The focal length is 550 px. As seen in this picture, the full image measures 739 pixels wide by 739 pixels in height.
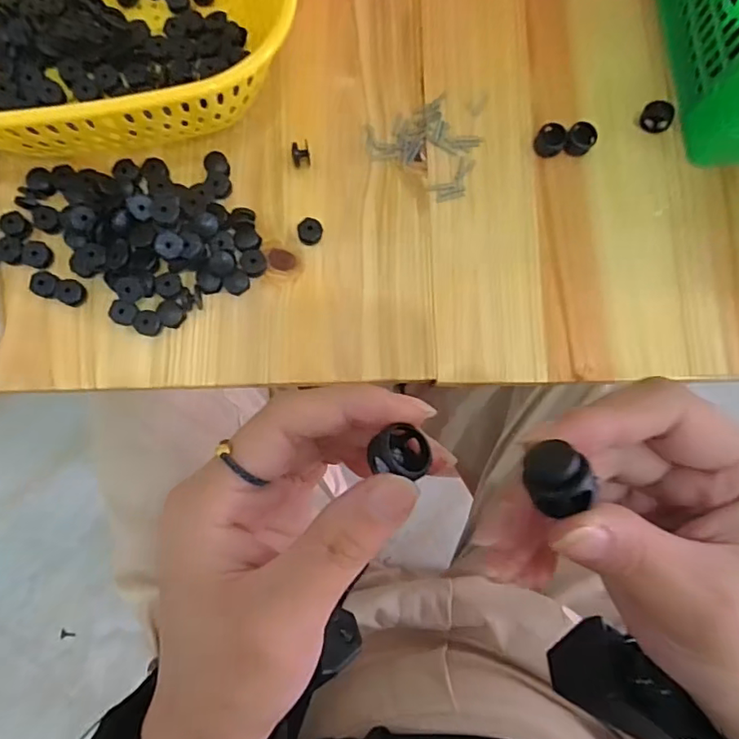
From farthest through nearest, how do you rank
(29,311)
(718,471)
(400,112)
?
(400,112)
(29,311)
(718,471)

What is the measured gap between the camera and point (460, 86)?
32.6 centimetres

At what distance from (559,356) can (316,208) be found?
0.523 ft

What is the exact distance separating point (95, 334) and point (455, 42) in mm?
269

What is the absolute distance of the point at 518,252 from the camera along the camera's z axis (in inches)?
12.36

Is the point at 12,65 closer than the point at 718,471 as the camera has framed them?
No

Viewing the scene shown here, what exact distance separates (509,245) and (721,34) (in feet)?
0.537

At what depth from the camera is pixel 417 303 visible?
0.306 meters

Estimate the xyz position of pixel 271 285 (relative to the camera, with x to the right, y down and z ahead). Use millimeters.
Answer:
(-54, -46, 300)

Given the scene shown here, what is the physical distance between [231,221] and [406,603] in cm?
26.4

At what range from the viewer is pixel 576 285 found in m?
0.312

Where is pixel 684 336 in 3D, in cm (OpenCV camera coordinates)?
(17.7, -1.9, 31.1)

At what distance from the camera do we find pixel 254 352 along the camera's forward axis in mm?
295

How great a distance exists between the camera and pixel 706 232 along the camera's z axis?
0.321 meters

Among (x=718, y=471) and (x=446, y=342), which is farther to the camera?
(x=446, y=342)

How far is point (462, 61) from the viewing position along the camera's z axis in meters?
0.328

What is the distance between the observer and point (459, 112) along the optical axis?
0.323 m

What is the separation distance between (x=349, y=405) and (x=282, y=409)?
19 mm

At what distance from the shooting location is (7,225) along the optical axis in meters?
0.286

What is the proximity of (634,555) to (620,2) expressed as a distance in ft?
1.149

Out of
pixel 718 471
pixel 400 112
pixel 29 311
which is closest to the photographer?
pixel 718 471

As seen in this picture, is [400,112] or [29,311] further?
[400,112]

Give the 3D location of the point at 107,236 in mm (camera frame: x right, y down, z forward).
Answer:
(-132, -67, 275)
